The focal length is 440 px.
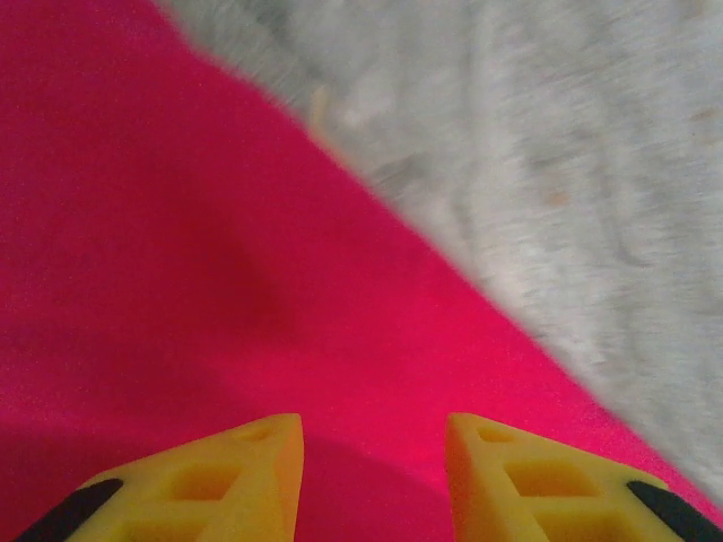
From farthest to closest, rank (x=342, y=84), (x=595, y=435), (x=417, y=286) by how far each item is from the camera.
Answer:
1. (x=595, y=435)
2. (x=417, y=286)
3. (x=342, y=84)

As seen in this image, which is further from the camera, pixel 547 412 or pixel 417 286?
pixel 547 412

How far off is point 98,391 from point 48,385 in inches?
0.42

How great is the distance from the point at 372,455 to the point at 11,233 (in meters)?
0.11

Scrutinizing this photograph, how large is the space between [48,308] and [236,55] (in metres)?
0.07

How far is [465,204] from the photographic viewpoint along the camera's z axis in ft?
0.42

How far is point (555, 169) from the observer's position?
0.438 ft

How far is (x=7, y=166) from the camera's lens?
88 mm

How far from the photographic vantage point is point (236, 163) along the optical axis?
0.10m

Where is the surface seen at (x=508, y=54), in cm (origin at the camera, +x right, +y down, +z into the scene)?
(3.8, -5.8, 11.8)

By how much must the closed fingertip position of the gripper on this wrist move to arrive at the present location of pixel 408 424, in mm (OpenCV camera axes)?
(12, 14, 50)

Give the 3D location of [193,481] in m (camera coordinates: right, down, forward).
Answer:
(-0.028, 0.034, 0.072)

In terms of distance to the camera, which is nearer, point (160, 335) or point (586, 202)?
point (160, 335)

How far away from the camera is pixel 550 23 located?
0.391 feet

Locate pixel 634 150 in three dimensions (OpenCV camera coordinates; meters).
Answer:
(0.086, -0.039, 0.142)

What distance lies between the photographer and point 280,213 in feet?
0.36

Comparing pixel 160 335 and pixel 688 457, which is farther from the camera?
pixel 688 457

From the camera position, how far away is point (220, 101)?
0.10 metres

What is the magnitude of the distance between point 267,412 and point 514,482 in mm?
76

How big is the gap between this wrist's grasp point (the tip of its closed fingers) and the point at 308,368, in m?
0.04

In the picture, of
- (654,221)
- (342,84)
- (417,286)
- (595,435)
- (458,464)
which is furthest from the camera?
(595,435)

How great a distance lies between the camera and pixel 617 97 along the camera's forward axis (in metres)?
0.13

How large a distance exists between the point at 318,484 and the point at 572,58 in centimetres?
14.8

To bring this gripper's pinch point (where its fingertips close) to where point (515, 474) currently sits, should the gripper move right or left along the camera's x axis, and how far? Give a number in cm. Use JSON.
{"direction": "right", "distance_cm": 2.2}

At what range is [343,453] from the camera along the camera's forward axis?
0.14 meters

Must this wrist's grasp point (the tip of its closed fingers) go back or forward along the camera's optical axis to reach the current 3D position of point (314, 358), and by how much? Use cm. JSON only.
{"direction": "forward", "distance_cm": 3.2}

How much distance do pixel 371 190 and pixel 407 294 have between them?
0.03 metres
